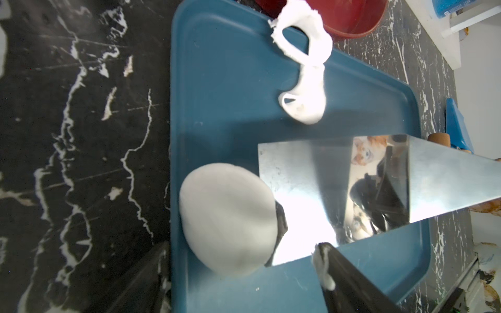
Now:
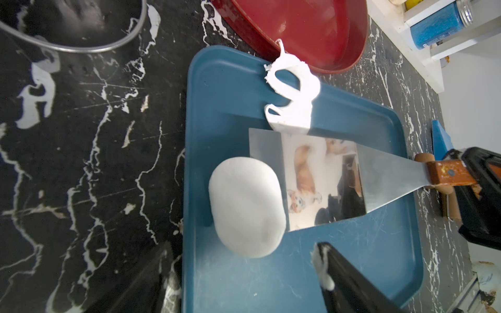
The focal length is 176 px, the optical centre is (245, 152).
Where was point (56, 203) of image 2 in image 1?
[20, 187]
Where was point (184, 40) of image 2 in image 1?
out of view
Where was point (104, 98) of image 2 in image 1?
[75, 56]
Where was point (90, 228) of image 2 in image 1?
[67, 216]
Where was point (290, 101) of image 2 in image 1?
[300, 66]
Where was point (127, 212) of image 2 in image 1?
[112, 197]
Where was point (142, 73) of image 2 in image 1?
[124, 28]
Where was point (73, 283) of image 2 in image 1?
[49, 280]
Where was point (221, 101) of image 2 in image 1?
[221, 66]
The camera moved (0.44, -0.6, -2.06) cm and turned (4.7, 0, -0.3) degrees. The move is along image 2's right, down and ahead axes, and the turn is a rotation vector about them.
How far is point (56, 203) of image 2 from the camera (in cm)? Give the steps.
Same point in image 1: (20, 187)
Lens distortion: small
Corrected for the turn = (20, 187) rotated by (-4.7, 0, 0.3) degrees = (15, 201)
Parallax in x = 15 − 56 = -41 px
Pixels from centre = 15 − 245 = -230 px
Depth = (focal length × move right − pixels from centre × move ahead) ÷ parallax = (176 × 0.44 − (-230) × (-2.06)) ÷ (-41) = (77.44 − 473.8) ÷ (-41) = -396.36 ÷ (-41) = 9.7 cm
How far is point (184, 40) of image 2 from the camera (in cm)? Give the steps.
Same point in image 1: out of view, so can't triangulate
Depth ≈ 14.9 cm
